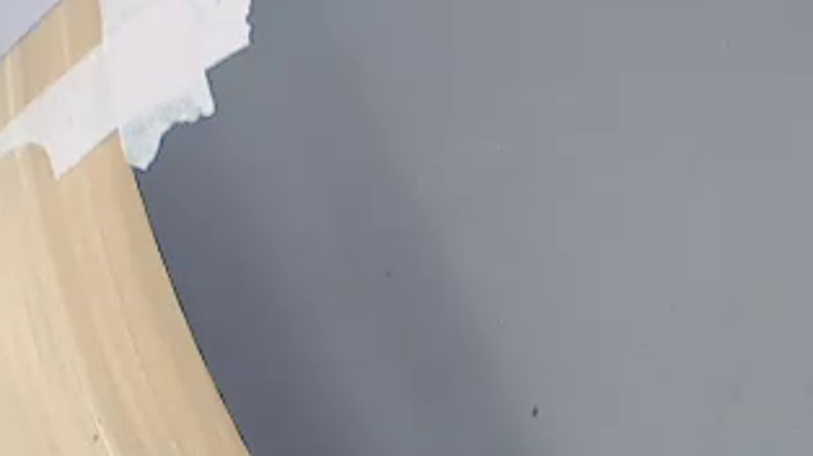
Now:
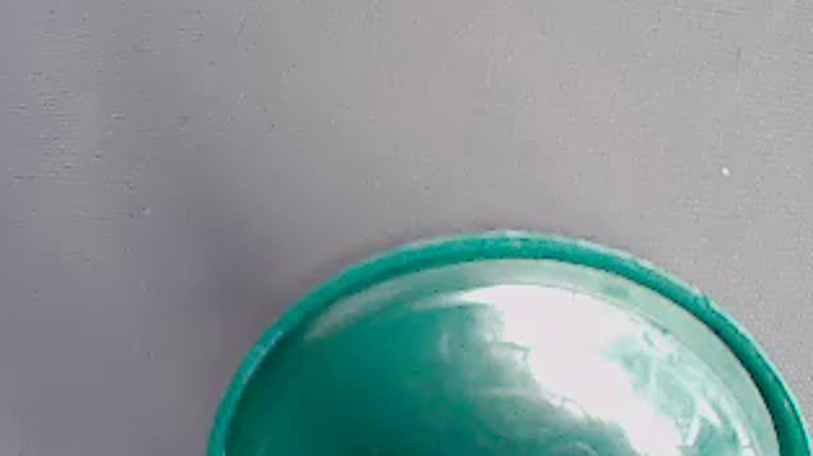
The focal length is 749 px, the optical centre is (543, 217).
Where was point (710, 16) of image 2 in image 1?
out of view
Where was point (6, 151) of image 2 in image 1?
[614, 414]
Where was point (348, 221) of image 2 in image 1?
out of view
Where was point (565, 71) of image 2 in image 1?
out of view
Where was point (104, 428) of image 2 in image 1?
out of view
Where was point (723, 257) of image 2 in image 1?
out of view
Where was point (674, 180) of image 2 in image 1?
out of view
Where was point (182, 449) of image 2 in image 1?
out of view
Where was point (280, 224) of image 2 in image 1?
out of view
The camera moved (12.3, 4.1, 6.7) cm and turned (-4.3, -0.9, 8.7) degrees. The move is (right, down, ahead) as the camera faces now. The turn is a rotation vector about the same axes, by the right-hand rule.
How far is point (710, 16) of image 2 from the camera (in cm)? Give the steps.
Match in image 1: out of view, so can't triangulate
Depth by eye ≈ 9.8 cm
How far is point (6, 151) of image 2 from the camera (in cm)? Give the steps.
Match in image 1: (614, 414)
Lens distortion: too large to triangulate
Depth by eye ≈ 9.3 cm
